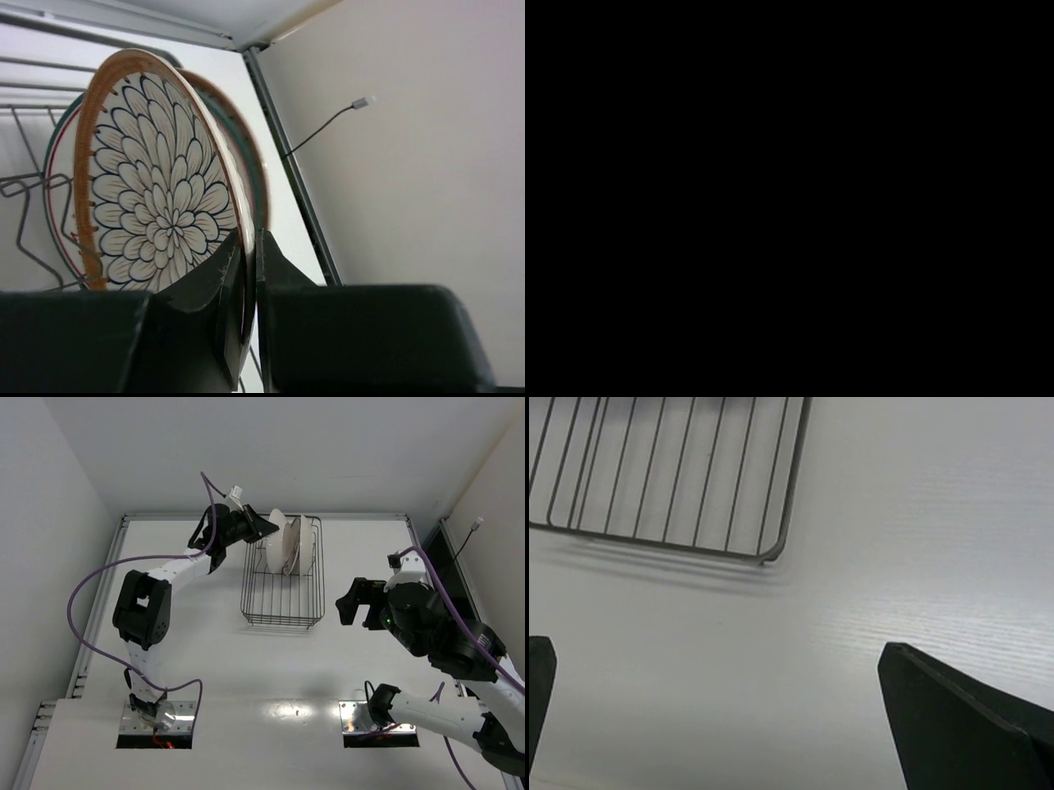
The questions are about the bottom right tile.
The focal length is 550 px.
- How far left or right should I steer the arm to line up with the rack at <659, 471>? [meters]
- 0.056 meters left, more or less.
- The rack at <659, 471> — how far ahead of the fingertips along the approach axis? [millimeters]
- Approximately 348 millimeters.
